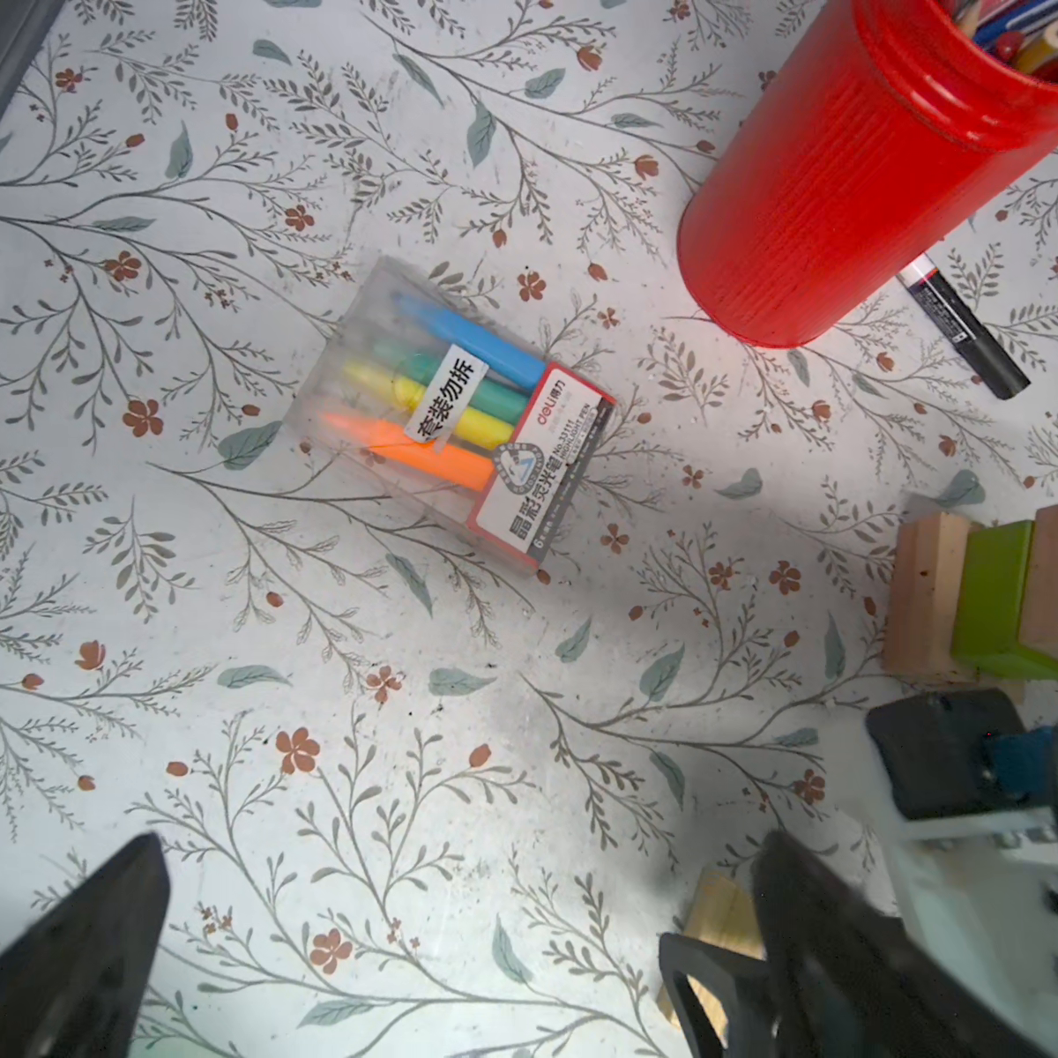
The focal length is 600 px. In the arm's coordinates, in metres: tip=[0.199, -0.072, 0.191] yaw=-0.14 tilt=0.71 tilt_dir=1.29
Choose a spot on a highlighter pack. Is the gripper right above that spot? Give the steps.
Highlighter pack: at (432, 398)
Going straight down, the gripper lands at: (404, 747)
Error right in the picture ≈ 0.010 m
Error up in the picture ≈ 0.150 m
Picture right, in the arm's axes = (cos(yaw), sin(yaw)) = (cos(-0.14), sin(-0.14)) = (0.990, -0.140)
Picture up, in the arm's axes = (-sin(yaw), cos(yaw)) = (0.140, 0.990)
Move = error right · picture right + error up · picture up = 0.010 · (0.990, -0.140) + 0.150 · (0.140, 0.990) = (0.031, 0.147) m
Target = tip + move = (0.199, -0.072) + (0.031, 0.147) = (0.230, 0.075) m
Distance to move = √(0.031² + 0.147²) = 0.150 m
Lined up (within 0.02 m)? 0.150 ≥ 0.02, so no
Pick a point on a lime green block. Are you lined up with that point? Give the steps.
Lime green block: at (996, 556)
Going straight down, the gripper lands at: (404, 747)
Error right in the picture ≈ 0.272 m
Error up in the picture ≈ 0.079 m
Picture right, in the arm's axes = (cos(yaw), sin(yaw)) = (cos(-0.14), sin(-0.14)) = (0.990, -0.140)
Picture up, in the arm's axes = (-sin(yaw), cos(yaw)) = (0.140, 0.990)
Move = error right · picture right + error up · picture up = 0.272 · (0.990, -0.140) + 0.079 · (0.140, 0.990) = (0.280, 0.040) m
Target = tip + move = (0.199, -0.072) + (0.280, 0.040) = (0.479, -0.032) m
Distance to move = √(0.280² + 0.040²) = 0.283 m
Lined up (within 0.02 m)? 0.283 ≥ 0.02, so no
